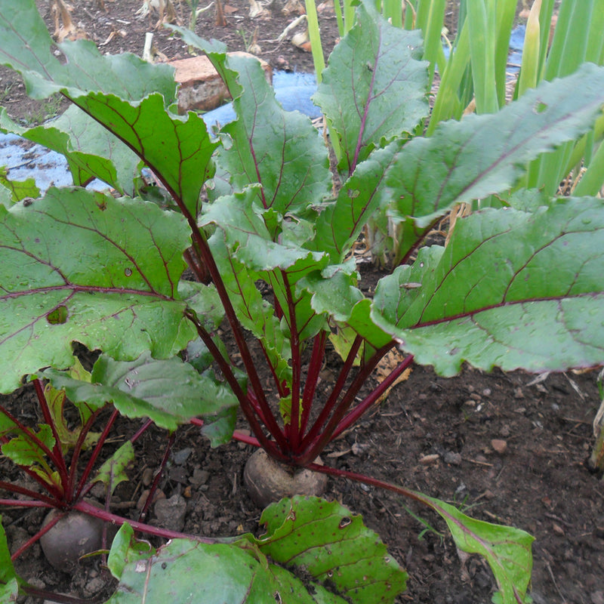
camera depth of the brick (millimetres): 1316
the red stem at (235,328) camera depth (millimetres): 572
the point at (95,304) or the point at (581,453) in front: point at (95,304)
